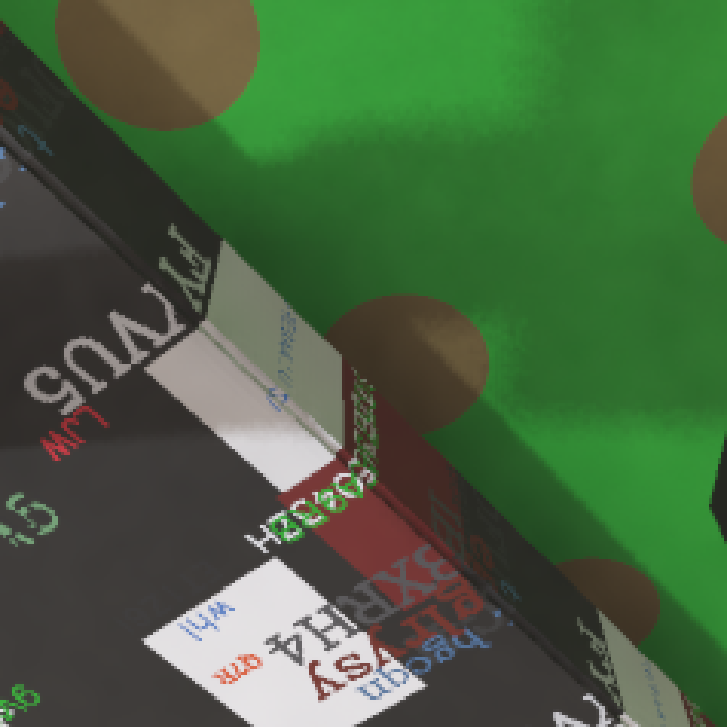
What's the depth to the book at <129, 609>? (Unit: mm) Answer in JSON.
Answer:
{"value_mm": 131}
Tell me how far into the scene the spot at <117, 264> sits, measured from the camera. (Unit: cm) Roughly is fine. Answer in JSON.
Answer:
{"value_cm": 10}
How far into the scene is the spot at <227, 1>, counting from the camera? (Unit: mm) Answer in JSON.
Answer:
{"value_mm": 103}
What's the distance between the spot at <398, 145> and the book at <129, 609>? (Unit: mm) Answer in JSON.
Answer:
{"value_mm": 65}
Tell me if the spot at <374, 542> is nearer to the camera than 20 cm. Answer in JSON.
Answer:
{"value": true}
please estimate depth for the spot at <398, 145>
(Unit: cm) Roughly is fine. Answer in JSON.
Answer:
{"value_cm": 11}
